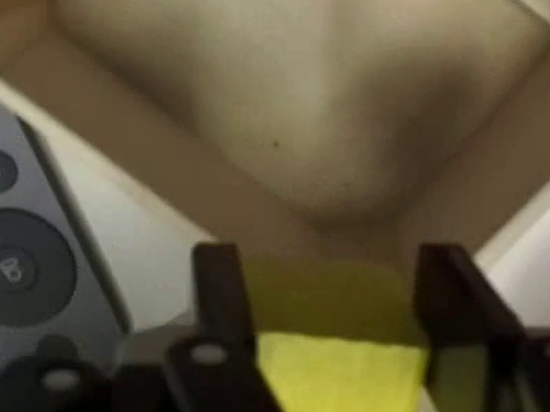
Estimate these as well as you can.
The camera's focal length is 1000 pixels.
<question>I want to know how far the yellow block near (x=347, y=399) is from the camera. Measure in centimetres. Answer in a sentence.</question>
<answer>In camera coordinates, the yellow block near (x=347, y=399) has a depth of 15.7 centimetres.</answer>
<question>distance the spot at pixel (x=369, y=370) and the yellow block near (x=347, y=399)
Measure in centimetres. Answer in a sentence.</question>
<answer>The vector from the spot at pixel (x=369, y=370) to the yellow block near (x=347, y=399) has a length of 0.6 centimetres.</answer>
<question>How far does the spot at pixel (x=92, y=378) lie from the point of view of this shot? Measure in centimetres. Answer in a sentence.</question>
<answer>The z-distance from the camera to the spot at pixel (x=92, y=378) is 11.8 centimetres.</answer>
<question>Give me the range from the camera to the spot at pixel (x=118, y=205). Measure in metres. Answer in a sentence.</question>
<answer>The camera is separated from the spot at pixel (x=118, y=205) by 0.290 metres.</answer>
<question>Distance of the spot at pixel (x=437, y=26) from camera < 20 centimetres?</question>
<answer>no</answer>
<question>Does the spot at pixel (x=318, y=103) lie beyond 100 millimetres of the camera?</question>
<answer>yes</answer>
